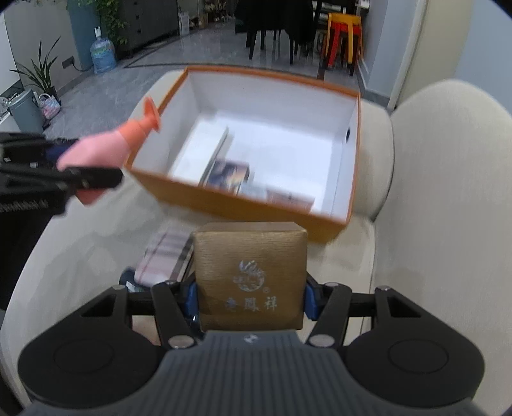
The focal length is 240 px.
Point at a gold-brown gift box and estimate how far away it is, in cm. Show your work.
Location: (249, 275)
Endpoints: (195, 276), (305, 276)
Size in the image = 305 - 195 = 110 px
Real size ~ 5.0 cm
Distance from the camera = focal length * real size / size in the image = 240 * 5.0 / 110 = 10.9 cm
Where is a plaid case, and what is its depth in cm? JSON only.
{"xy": [166, 259], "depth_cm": 27.2}
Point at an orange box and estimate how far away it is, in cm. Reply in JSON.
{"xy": [243, 202], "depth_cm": 25.2}
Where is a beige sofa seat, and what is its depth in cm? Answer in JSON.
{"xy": [95, 230], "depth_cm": 33.7}
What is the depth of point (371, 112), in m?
0.431
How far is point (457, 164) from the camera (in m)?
0.225
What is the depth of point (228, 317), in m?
0.104
